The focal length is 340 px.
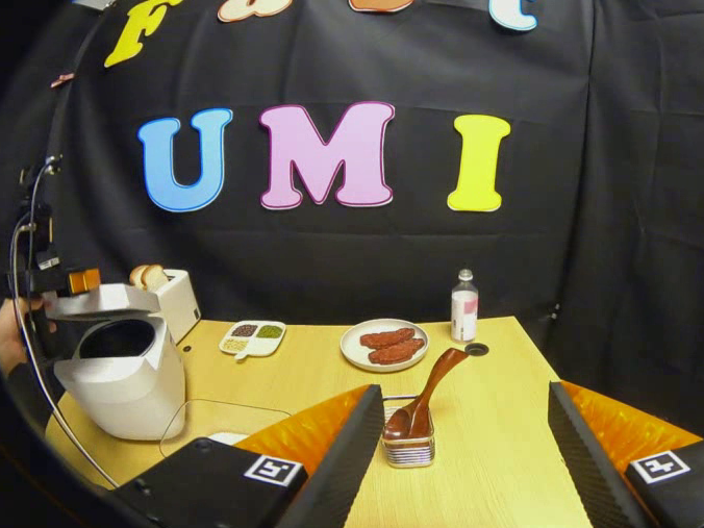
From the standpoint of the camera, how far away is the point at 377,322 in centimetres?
81.8

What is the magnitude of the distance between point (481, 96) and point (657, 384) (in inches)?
40.63

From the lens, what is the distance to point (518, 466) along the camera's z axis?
0.364 metres

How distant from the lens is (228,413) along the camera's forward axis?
0.562 meters

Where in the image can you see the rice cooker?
(115, 374)

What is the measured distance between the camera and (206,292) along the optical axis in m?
0.994

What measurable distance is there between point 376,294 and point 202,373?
547 mm

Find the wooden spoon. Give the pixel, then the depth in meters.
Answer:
(428, 396), 0.425 meters

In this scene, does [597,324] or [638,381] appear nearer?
[638,381]

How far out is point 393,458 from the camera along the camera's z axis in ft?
1.313

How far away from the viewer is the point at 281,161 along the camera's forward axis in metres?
0.849

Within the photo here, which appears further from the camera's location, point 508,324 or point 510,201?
point 510,201

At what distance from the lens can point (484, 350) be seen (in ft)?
2.198

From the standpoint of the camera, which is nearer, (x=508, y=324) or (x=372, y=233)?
(x=508, y=324)

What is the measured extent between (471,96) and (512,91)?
130 mm

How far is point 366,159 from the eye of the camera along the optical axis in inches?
32.71

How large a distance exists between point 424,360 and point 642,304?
59.1 cm

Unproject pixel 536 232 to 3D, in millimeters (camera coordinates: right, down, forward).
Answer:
(536, -101, 861)

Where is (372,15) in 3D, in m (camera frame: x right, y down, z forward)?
(-0.020, -0.775, 0.691)
